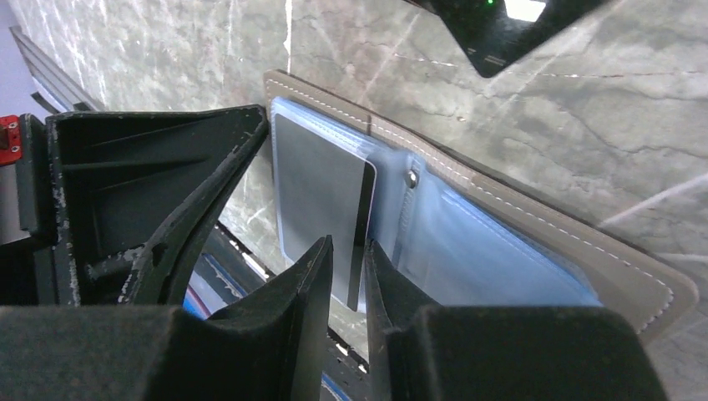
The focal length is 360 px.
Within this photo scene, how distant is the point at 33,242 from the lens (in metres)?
0.11

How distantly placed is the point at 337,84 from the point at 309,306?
3.40 inches

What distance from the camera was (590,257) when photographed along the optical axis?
0.326ft

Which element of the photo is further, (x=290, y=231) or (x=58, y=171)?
(x=290, y=231)

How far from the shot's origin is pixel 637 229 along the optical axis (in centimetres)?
9.0

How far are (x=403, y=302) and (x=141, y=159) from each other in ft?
0.40

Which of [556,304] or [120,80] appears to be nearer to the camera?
[556,304]

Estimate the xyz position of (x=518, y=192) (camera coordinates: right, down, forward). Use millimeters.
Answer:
(47, -2, 106)

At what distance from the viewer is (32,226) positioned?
0.11m

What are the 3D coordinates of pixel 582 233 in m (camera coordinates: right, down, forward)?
(0.061, 0.009, 0.098)

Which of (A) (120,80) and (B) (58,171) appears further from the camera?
(A) (120,80)

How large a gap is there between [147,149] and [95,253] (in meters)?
0.05

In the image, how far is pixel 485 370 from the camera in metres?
0.03

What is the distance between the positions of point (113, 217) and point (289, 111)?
7.6 centimetres

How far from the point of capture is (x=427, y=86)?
11.2cm

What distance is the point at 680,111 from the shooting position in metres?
0.07

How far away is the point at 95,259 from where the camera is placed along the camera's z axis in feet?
0.40

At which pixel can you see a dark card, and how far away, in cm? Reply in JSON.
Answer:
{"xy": [321, 188], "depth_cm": 15.1}
